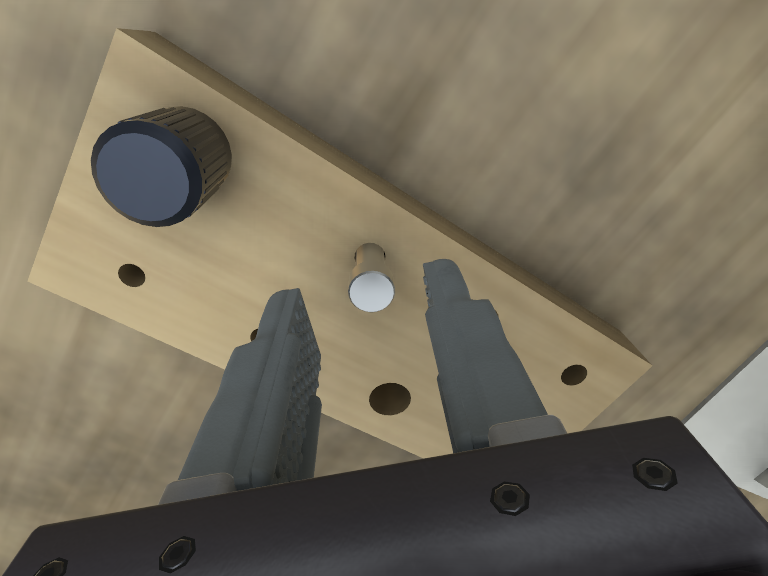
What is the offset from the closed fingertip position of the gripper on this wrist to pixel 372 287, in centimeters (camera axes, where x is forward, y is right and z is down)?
(1.1, 0.1, -0.8)

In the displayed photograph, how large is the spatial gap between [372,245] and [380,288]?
31 mm

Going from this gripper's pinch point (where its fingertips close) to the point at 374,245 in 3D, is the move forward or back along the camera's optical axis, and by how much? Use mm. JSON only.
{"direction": "forward", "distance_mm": 37}

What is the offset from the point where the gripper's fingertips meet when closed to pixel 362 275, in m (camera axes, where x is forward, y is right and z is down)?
(0.009, -0.003, -0.012)

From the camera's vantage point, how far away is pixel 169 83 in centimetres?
16.0

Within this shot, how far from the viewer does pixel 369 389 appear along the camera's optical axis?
226 mm

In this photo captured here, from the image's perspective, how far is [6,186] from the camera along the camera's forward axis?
0.672 ft

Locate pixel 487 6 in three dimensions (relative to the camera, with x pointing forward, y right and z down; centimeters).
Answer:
(18.2, 4.1, -11.1)

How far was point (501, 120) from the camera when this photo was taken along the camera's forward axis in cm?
20.2

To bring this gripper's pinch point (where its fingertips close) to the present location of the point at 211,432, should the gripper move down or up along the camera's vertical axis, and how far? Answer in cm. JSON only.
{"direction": "down", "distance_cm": 2.2}

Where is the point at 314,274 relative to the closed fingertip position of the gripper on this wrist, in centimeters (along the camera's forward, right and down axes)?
(4.3, -2.5, -1.4)

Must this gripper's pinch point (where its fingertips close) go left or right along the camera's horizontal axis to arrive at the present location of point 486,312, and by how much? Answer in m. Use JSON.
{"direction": "right", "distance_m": 0.030}

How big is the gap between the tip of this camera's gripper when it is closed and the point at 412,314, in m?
0.06

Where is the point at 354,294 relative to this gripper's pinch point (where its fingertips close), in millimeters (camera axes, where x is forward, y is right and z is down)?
(12, -6, -5)

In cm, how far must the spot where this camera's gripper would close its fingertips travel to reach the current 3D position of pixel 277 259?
5.9

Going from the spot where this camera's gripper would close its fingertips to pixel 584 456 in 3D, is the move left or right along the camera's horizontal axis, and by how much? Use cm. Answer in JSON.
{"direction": "right", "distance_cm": 3.1}

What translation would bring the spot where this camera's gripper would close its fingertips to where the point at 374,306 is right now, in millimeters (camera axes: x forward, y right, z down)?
(15, 1, -1)

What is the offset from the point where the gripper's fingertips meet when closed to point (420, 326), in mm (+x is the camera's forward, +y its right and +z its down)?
(58, 22, 10)
